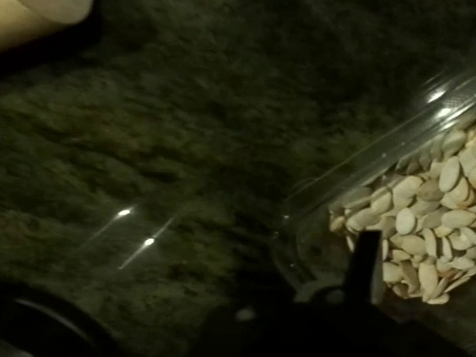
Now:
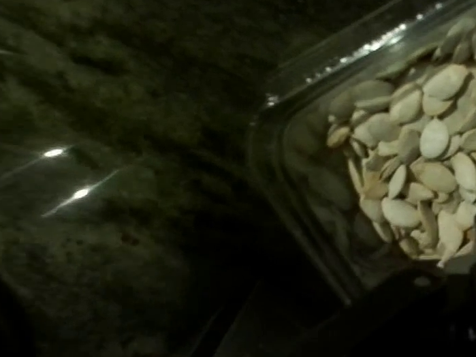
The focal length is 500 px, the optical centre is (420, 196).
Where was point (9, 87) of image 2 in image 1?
[99, 195]
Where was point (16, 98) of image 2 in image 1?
[103, 202]
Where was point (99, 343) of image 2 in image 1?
out of view
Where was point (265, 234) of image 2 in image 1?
[289, 283]
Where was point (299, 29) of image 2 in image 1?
[298, 142]
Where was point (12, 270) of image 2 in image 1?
[108, 319]
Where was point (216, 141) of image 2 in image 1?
[247, 221]
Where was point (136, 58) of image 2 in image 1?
[185, 170]
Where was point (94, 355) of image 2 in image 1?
out of view
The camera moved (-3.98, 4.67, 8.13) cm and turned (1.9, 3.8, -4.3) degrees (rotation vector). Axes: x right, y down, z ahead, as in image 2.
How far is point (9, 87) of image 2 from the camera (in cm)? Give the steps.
Match in image 1: (99, 195)
Lens distortion: small
Without the rotation = (99, 195) rotated by (-1.9, -3.8, 4.3) degrees = (51, 185)
Disparity in y = 185 - 87 = 98 px
Pixels from centre = 185 - 196 = -11 px
Depth = (focal length * move down - pixels from centre * move ahead) / disparity = (500 * 4.67 - (-11) * 8.13) / 98 = (2335 - (-89.43)) / 98 = 2424.43 / 98 = 24.7 cm
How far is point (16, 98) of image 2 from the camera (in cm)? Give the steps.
Match in image 1: (103, 202)
Lens distortion: small
Without the rotation = (103, 202) rotated by (-1.9, -3.8, 4.3) degrees = (54, 193)
Disparity in y = 193 - 98 = 95 px
Pixels from centre = 193 - 196 = -3 px
Depth = (focal length * move down - pixels from centre * move ahead) / disparity = (500 * 4.67 - (-3) * 8.13) / 95 = (2335 - (-24.39)) / 95 = 2359.39 / 95 = 24.8 cm
